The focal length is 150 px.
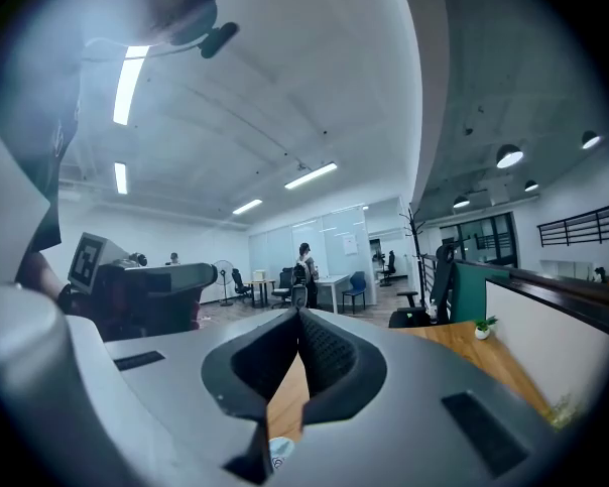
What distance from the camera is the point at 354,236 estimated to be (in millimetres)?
3716

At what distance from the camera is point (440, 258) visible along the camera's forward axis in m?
1.259

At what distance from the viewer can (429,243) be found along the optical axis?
503.7 centimetres

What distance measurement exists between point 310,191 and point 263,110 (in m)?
2.710

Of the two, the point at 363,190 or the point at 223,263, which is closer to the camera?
the point at 363,190

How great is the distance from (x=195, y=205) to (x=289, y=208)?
141.53 inches

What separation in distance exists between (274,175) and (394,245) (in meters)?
5.151

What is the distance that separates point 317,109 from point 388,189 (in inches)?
93.55

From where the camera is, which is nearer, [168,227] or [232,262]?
[168,227]

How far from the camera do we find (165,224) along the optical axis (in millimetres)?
3979

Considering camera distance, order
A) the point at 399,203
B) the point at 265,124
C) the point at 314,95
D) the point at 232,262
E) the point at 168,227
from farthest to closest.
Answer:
1. the point at 232,262
2. the point at 168,227
3. the point at 399,203
4. the point at 265,124
5. the point at 314,95

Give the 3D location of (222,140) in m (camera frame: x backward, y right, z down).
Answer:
(-2.699, -1.807, -2.261)

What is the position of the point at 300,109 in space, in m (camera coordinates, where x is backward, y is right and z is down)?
(-2.272, -0.049, -2.501)

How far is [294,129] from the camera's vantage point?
2.746 metres

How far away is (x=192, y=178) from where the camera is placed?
3.743m

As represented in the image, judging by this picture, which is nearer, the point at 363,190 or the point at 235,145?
the point at 235,145

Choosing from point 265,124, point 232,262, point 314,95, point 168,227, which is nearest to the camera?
point 314,95

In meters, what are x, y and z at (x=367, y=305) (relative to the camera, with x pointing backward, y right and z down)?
(-3.329, 1.476, 1.448)

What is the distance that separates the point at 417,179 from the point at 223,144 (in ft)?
12.814

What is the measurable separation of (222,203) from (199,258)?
7.643 feet

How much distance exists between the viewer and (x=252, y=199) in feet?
18.248

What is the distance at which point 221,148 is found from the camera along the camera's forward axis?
2920 millimetres

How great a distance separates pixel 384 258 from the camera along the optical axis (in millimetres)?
5716
